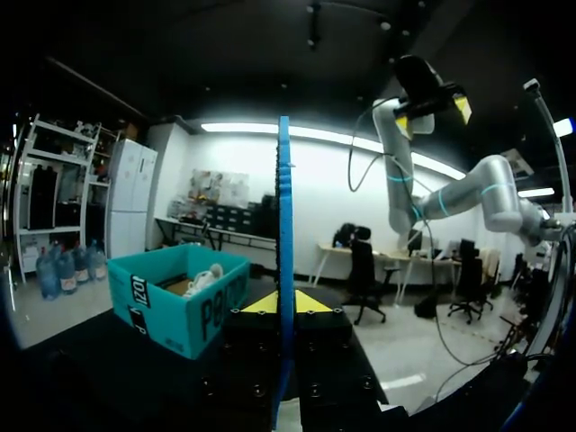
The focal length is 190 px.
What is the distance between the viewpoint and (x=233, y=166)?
3.314 m

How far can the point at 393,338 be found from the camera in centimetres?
150.9

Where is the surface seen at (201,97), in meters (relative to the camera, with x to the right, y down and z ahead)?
(-1.721, -2.423, 2.876)

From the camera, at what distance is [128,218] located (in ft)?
7.375

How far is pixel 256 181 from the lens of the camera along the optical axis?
325.9 cm

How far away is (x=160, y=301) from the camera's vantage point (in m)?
0.281

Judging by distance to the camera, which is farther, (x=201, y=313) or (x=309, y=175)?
(x=309, y=175)

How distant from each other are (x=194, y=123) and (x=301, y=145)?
2132 mm

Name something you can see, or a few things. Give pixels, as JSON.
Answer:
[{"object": "insole", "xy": [284, 233]}]

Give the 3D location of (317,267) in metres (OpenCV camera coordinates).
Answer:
(0.493, 0.810, 3.189)

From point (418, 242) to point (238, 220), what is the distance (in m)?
3.085

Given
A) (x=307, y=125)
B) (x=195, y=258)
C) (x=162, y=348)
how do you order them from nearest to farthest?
(x=162, y=348)
(x=195, y=258)
(x=307, y=125)

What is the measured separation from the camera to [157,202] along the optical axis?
2.839 meters

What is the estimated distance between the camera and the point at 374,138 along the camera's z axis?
2617mm

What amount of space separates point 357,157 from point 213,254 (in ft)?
10.404

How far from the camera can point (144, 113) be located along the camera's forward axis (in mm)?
2446

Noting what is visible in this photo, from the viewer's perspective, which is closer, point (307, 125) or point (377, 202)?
point (307, 125)

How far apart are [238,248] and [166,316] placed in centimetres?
310.7
